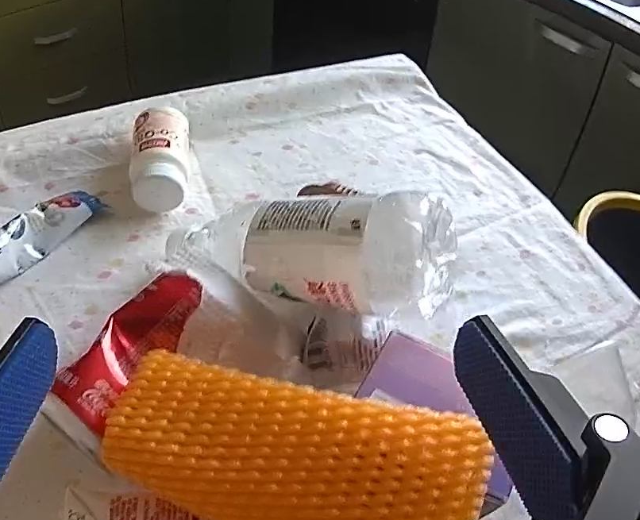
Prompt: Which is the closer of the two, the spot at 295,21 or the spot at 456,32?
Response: the spot at 456,32

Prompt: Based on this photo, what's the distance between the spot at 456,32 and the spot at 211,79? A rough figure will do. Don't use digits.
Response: one hundred six centimetres

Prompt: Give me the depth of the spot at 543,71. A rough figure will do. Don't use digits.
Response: eighty-two centimetres

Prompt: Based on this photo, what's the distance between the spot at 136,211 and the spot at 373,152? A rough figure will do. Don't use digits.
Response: twenty-two centimetres

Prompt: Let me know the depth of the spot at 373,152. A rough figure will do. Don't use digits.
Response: forty-four centimetres

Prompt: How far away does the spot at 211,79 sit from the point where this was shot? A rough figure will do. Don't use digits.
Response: one hundred seventy centimetres

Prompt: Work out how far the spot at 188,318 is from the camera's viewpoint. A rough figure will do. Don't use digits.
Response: twenty-one centimetres

